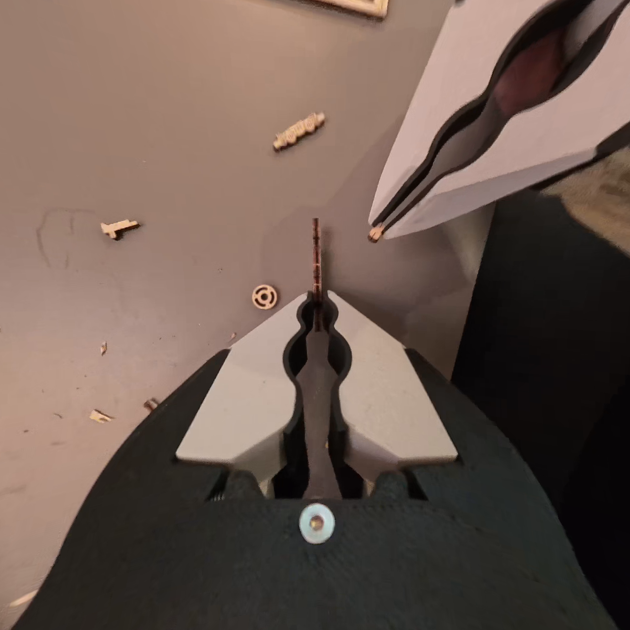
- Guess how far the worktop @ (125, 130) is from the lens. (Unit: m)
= 0.152
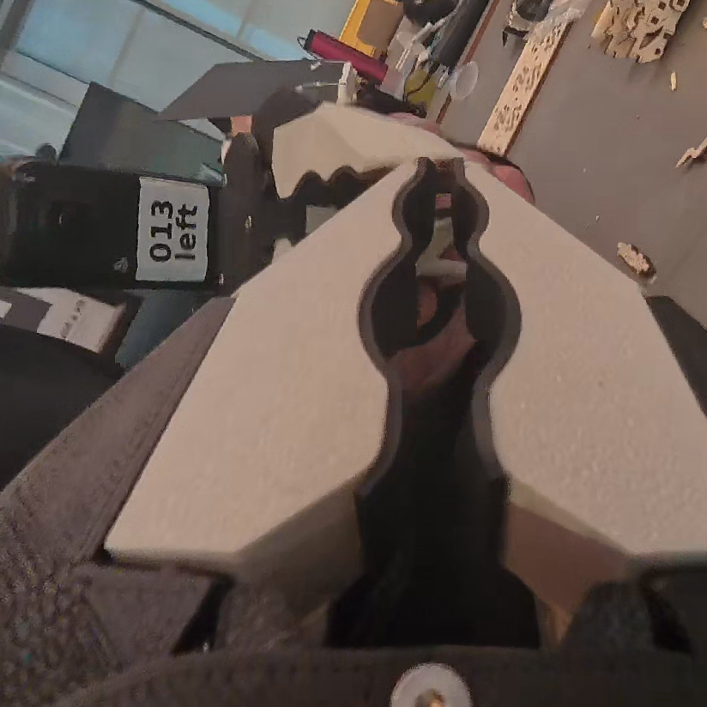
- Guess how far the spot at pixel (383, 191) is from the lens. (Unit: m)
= 0.115
